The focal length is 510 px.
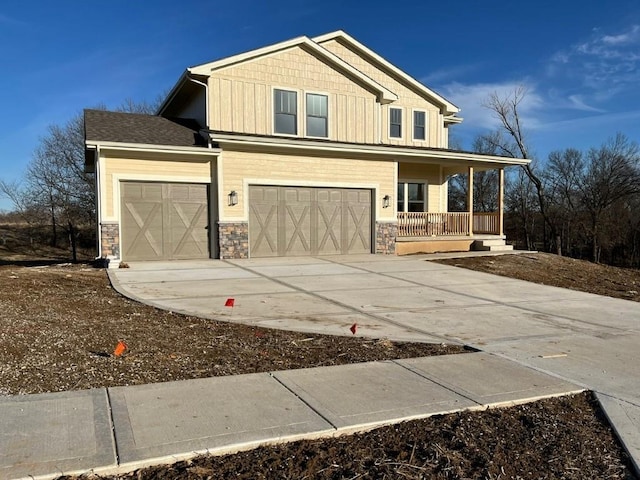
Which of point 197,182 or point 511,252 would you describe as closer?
point 197,182

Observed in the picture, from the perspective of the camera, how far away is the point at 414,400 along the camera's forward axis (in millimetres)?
4168

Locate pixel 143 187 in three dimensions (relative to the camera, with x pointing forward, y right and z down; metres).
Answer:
(14.88, -5.13, -1.53)

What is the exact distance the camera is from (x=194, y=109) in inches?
742

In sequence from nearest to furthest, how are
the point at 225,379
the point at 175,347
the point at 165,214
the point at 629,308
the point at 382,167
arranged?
the point at 225,379, the point at 175,347, the point at 629,308, the point at 165,214, the point at 382,167

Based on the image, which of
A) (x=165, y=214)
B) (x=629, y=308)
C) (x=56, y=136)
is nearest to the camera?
(x=629, y=308)

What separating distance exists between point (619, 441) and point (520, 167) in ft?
140

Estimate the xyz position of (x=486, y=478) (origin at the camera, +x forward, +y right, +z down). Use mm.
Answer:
(3021, 983, 1408)

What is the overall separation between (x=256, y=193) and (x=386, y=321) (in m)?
9.79

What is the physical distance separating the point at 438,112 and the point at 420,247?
6533 mm

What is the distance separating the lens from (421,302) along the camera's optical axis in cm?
934

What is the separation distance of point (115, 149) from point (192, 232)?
10.6 feet

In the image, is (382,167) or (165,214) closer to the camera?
(165,214)

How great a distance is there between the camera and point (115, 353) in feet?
17.0

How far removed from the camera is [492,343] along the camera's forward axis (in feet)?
20.7

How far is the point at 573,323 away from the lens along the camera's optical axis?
25.6 feet

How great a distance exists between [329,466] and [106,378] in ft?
8.00

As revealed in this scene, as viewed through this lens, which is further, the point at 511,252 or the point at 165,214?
the point at 511,252

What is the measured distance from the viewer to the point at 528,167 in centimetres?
3797

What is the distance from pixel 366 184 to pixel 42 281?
36.5 ft

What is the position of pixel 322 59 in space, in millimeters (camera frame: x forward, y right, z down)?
(18266, 89, -6442)

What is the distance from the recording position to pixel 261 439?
132 inches

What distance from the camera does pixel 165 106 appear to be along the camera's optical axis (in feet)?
70.6
